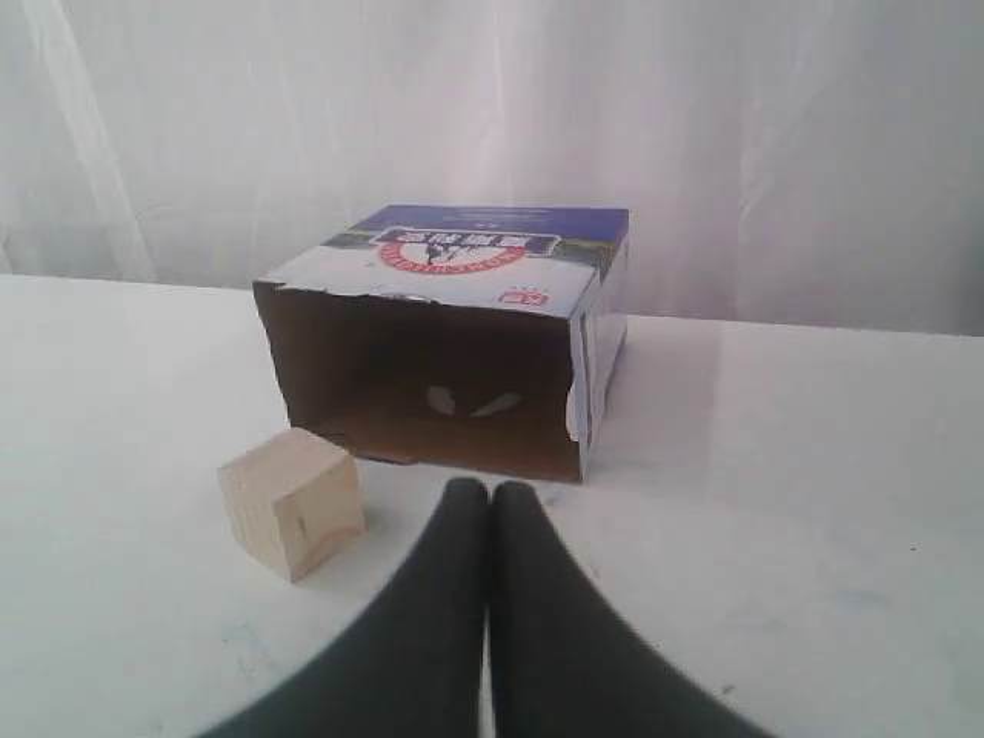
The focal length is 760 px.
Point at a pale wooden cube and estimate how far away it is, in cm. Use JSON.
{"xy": [288, 491], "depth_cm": 45.4}
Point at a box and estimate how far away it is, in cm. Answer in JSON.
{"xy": [452, 337], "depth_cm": 74.0}
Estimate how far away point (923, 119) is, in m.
0.676
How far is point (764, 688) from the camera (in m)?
0.383
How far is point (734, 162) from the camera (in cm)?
74.3
